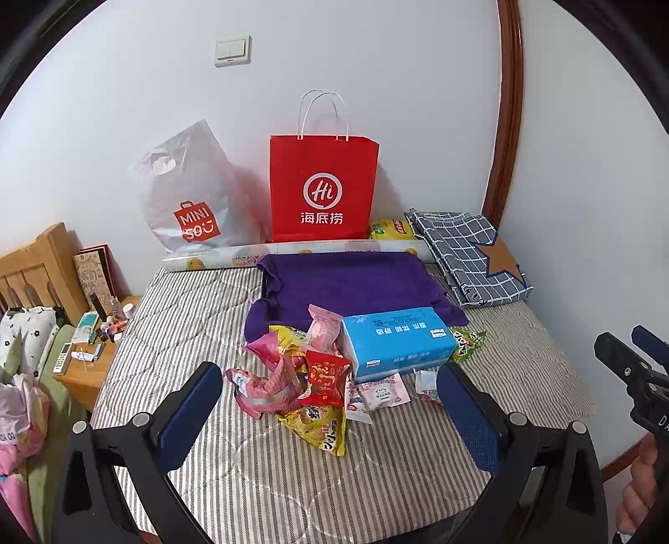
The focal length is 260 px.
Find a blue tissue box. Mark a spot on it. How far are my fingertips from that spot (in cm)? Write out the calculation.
Where the fingertips would meet: at (330, 358), depth ≈ 13.1 cm
Blue tissue box: at (384, 344), depth ≈ 32.6 cm
Ahead = object depth - fingertip depth = 32.6 - 13.1 = 19.5 cm
Right of the fingertips ≈ 7.1 cm
Down from the fingertips ≈ 3.5 cm
Total distance = √(ahead² + right² + down²) = √(19.5² + 7.1² + 3.5²) = 21.0 cm
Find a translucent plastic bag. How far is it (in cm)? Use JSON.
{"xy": [193, 204], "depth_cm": 45.9}
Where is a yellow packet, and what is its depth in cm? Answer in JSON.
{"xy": [319, 425], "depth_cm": 24.8}
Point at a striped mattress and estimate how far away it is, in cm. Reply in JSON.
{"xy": [249, 480], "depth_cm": 22.1}
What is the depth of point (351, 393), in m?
0.293
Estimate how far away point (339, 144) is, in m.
0.470
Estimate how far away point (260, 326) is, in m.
0.374
